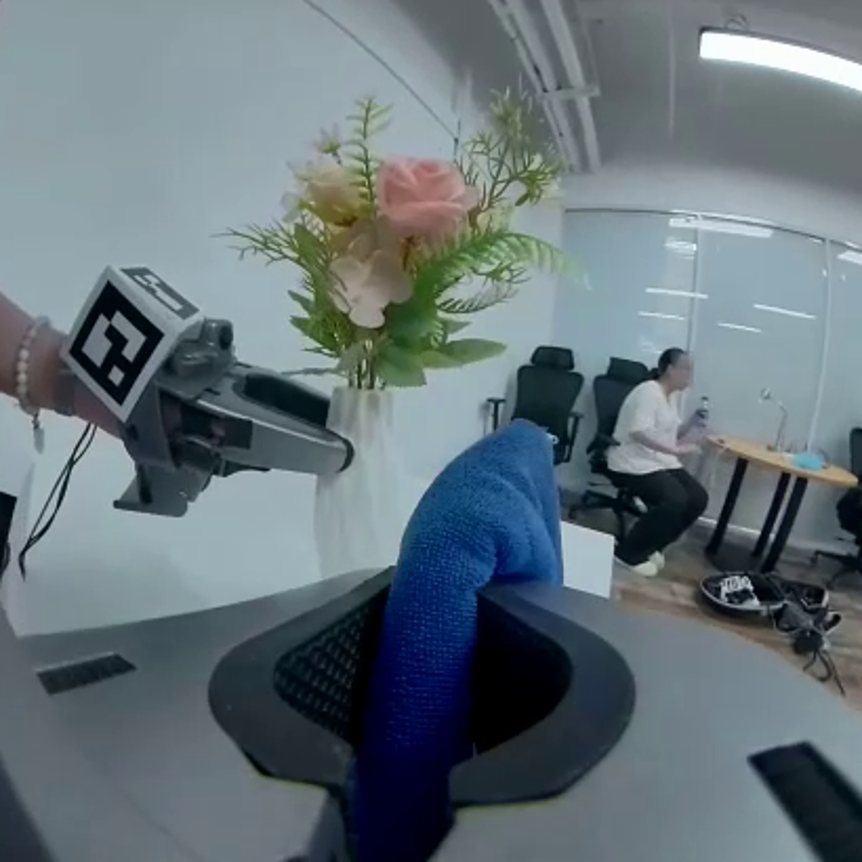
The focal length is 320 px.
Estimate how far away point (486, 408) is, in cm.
239.3
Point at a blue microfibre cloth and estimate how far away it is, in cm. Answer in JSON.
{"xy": [482, 526], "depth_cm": 8.1}
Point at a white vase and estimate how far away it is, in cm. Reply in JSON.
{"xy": [356, 509], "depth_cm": 21.0}
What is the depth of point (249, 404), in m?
0.18
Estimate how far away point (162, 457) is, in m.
0.16
